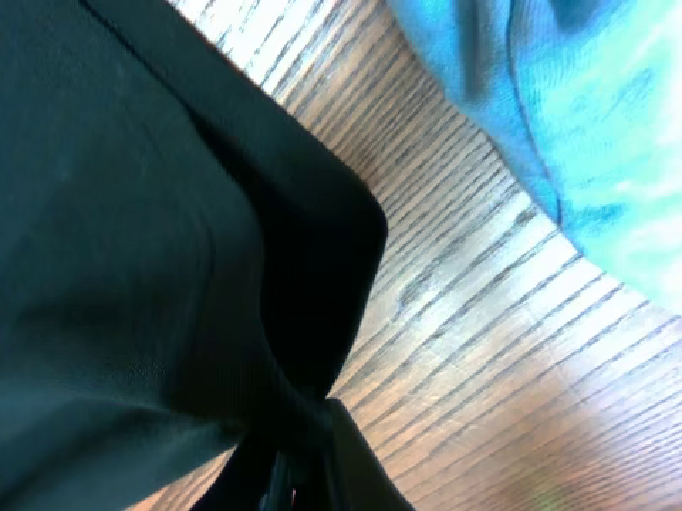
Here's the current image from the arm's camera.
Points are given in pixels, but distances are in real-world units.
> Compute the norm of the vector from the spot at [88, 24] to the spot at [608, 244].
15.4 cm
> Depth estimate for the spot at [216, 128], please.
13.2 cm
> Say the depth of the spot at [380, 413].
18.9 cm
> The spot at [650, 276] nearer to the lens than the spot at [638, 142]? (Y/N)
N
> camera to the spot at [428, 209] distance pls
14.4 cm
